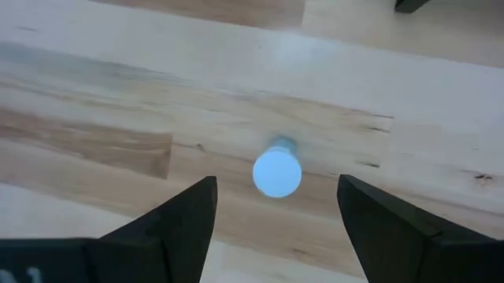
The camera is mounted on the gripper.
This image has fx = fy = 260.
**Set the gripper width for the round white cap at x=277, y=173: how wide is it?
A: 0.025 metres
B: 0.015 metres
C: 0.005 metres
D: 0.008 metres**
A

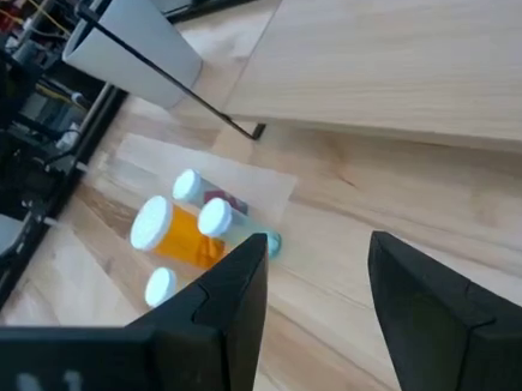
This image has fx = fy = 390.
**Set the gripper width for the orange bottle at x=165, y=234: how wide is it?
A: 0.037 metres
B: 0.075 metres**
A

